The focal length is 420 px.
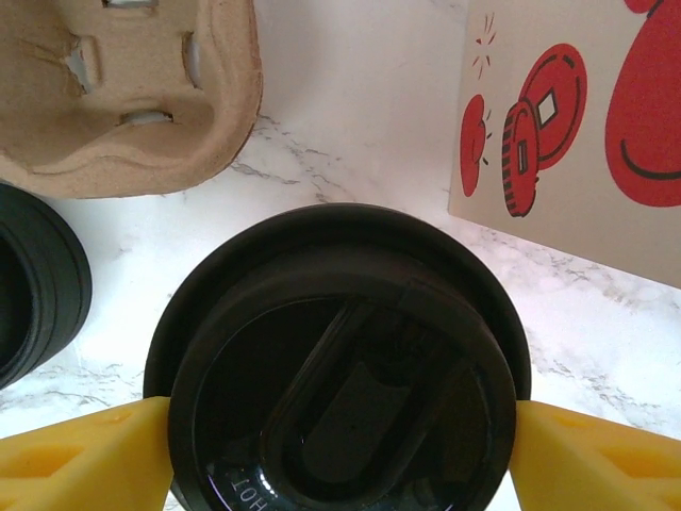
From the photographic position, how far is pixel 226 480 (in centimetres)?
8.5

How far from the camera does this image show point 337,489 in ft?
0.277

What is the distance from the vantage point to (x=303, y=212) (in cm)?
9.0

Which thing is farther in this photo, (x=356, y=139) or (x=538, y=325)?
(x=538, y=325)

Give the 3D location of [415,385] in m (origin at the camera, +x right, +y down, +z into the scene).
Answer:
(0.015, 0.025, 0.081)

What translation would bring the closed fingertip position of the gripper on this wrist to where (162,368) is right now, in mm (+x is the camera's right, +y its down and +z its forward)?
(-41, -11, 0)

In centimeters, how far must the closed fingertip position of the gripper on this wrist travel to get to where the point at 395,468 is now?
1.5

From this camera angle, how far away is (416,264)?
0.283 ft

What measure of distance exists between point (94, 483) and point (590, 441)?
82mm

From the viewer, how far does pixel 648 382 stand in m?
0.227

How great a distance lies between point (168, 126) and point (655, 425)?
0.295 m

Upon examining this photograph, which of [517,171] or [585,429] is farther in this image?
[517,171]

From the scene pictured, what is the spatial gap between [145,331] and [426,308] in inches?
6.73

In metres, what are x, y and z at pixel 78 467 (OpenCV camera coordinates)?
(-0.040, 0.032, 0.063)

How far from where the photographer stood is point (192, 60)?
179 mm

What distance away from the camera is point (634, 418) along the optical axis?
231 mm

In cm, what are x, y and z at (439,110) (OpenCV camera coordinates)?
(4.6, -6.8, 19.2)

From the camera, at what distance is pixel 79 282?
18.6cm

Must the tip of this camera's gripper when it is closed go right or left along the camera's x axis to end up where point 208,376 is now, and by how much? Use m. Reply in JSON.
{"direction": "left", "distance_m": 0.026}

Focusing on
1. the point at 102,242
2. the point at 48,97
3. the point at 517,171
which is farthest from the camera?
the point at 102,242

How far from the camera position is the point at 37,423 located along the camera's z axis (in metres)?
0.209

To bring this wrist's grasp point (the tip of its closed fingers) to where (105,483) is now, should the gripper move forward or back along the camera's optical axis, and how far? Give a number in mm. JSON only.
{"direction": "back", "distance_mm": 24}

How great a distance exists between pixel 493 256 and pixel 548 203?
8.9cm

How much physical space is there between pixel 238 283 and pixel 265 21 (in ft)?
0.473

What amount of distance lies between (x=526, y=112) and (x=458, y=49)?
0.072 m

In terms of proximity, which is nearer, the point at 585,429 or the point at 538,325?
the point at 585,429

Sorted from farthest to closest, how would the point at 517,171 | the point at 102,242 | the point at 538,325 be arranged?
the point at 538,325, the point at 102,242, the point at 517,171
